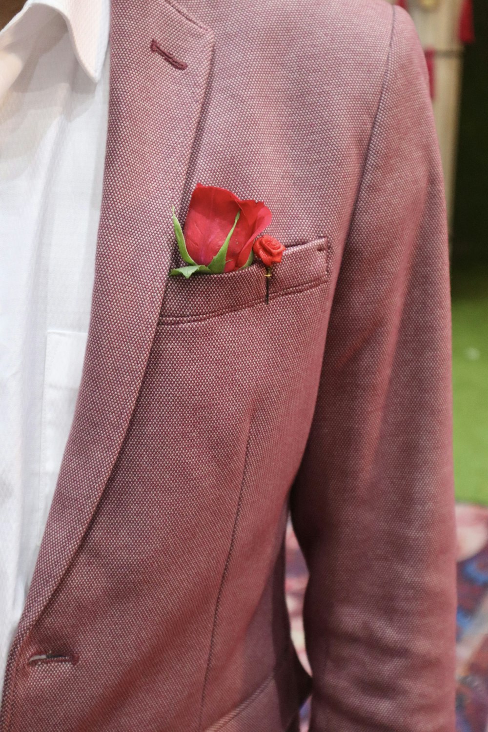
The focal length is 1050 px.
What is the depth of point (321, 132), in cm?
66.0
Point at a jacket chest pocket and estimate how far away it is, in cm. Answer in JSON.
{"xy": [246, 285], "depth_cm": 63.7}
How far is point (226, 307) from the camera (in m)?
0.634
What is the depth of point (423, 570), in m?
0.751
